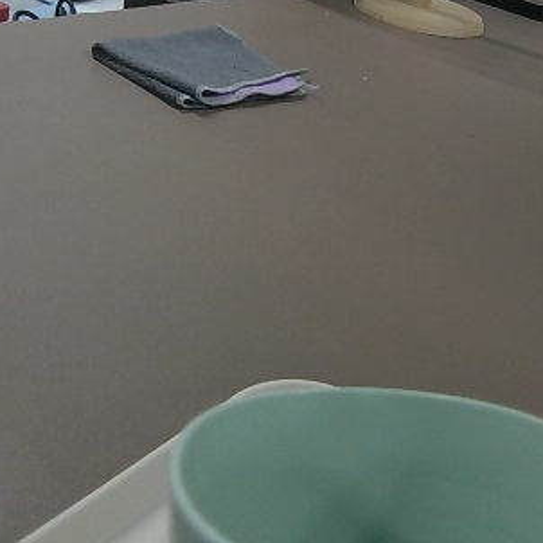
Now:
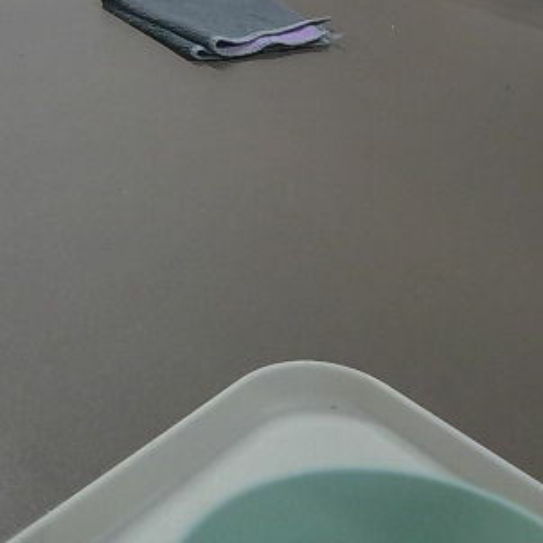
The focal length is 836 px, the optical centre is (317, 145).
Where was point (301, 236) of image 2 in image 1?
[284, 271]
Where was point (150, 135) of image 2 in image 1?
[142, 178]
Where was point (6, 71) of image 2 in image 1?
[4, 116]
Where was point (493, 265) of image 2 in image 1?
[459, 298]
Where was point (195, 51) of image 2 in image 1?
[181, 99]
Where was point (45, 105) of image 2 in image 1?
[43, 149]
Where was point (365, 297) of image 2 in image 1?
[343, 326]
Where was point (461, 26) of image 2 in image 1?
[428, 78]
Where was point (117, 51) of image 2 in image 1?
[108, 99]
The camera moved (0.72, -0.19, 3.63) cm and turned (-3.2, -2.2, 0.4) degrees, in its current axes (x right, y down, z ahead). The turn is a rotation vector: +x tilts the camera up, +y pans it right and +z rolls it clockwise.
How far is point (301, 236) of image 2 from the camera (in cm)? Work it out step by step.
Same point in image 1: (284, 271)
Lens distortion: small
Corrected for the turn = (284, 271) rotated by (3.2, 2.2, -0.4) degrees = (317, 224)
Shift in x = 317 − 301 = 16 px
Pixels from centre = 317 − 317 = 0 px
Depth = (focal length × move right − pixels from centre × move ahead) ÷ shift = (836 × 0.72 − 0 × 3.63) ÷ 16 = (601.92 − 0) ÷ 16 = 601.92 ÷ 16 = 37.6 cm
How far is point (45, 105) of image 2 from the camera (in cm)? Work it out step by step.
Same point in image 1: (43, 149)
Lens distortion: small
Corrected for the turn = (43, 149) rotated by (3.2, 2.2, -0.4) degrees = (78, 104)
Shift in x = 78 − 45 = 33 px
Pixels from centre = 78 − 317 = -239 px
Depth = (focal length × move right − pixels from centre × move ahead) ÷ shift = (836 × 0.72 − (-239) × 3.63) ÷ 33 = (601.92 − (-867.57)) ÷ 33 = 1469.49 ÷ 33 = 44.5 cm
